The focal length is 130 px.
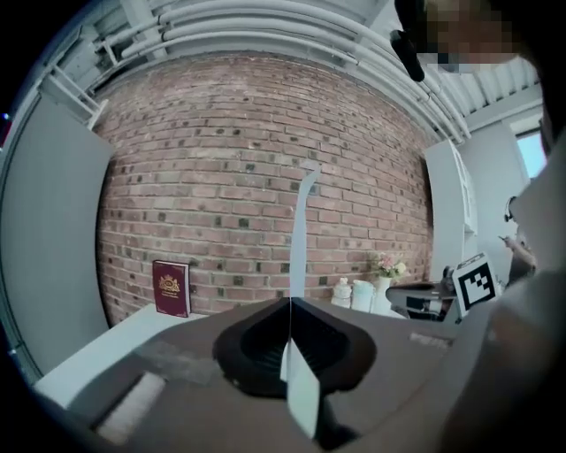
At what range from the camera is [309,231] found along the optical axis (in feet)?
1.820

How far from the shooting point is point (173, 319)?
367 mm

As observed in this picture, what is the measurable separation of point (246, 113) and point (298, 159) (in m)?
0.350

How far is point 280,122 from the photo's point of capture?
0.541 m

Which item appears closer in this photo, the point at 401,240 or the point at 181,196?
the point at 181,196

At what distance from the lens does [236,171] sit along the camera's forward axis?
503 mm

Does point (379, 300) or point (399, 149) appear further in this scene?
point (399, 149)

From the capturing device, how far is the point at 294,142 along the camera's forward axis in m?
0.551

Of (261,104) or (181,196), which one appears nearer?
(181,196)

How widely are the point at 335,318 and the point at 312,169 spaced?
0.598 meters

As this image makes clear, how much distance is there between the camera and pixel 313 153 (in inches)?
22.30

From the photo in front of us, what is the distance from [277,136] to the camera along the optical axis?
0.536m

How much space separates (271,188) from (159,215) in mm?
492

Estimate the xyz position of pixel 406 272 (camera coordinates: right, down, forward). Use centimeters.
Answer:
(80.6, 29.2, 67.8)

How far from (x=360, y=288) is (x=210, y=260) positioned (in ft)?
2.009

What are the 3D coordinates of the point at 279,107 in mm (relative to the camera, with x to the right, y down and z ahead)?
(-27, -618, 541)

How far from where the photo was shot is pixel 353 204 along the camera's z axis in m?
0.598

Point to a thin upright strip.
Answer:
[299, 239]
